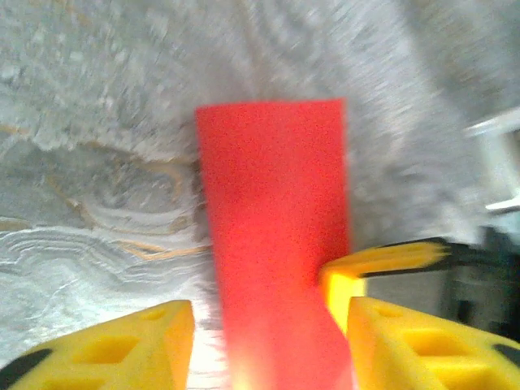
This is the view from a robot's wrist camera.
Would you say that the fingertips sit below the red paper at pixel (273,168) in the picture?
Yes.
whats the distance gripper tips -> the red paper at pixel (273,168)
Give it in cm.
~8.2 cm.
